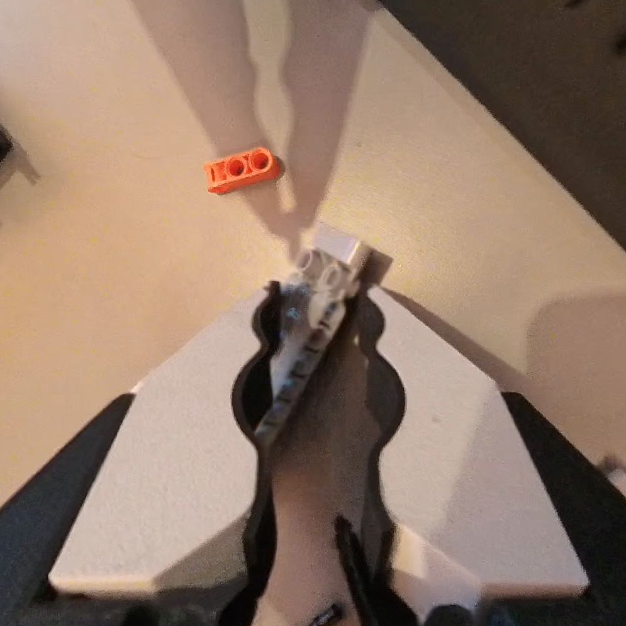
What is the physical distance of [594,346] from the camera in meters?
0.138

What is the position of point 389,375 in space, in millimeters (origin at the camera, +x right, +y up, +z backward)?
(15, -13, -99)

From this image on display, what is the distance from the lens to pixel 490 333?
14.5 cm

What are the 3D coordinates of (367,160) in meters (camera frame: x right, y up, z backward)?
(0.017, 0.045, -0.154)

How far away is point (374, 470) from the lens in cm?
7.7

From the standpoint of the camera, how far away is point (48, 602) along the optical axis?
0.060 m

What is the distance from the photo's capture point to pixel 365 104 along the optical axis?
0.506 feet

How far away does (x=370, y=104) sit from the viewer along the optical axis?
15.4 cm

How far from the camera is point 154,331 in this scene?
0.566ft

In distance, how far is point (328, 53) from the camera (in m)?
0.157

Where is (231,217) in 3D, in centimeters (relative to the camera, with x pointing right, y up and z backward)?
(-2.6, 3.0, -16.5)

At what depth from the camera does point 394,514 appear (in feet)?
0.227
